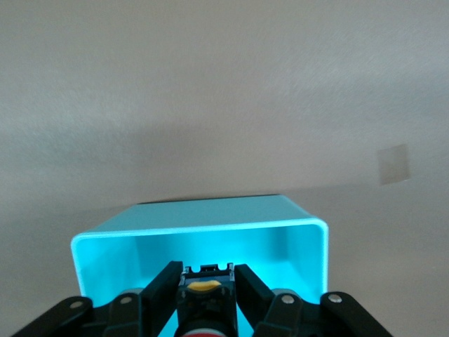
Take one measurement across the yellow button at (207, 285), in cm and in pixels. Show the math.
Physical size ≈ 1.5 cm
Opposite edges: (187, 287), (220, 284)
Apparent size = √((220 − 187)² + (287 − 284)²) = 33 px
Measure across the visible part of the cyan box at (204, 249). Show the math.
Physical size ≈ 14.3 cm
Opposite edges: (72, 252), (327, 248)
Apparent size = √((327 − 72)² + (252 − 248)²) = 255 px
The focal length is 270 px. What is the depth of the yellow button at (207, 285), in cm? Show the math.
Depth = focal length × physical size / apparent size = 270 × 1.5 / 33 = 12.3 cm
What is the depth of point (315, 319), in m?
0.10
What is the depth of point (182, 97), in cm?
20.8
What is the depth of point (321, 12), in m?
0.20
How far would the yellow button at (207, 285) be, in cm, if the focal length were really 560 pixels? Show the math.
Depth = focal length × physical size / apparent size = 560 × 1.5 / 33 = 25.5 cm
